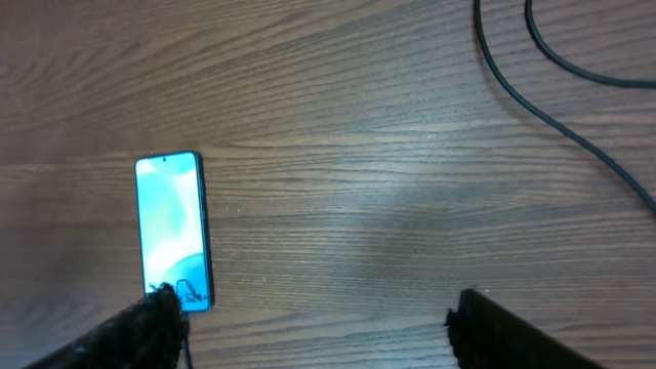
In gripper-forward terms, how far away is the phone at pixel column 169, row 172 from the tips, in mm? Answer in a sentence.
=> Counting only the direction the gripper points, the phone at pixel column 169, row 172 is ahead of the jaw tips by 234 mm.
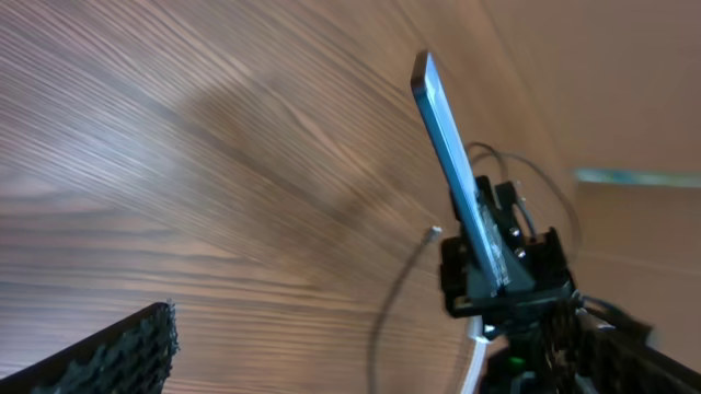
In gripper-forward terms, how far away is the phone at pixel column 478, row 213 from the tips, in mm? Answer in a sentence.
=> Counting only the direction the gripper points, the phone at pixel column 478, row 213 is ahead of the jaw tips by 137 mm.
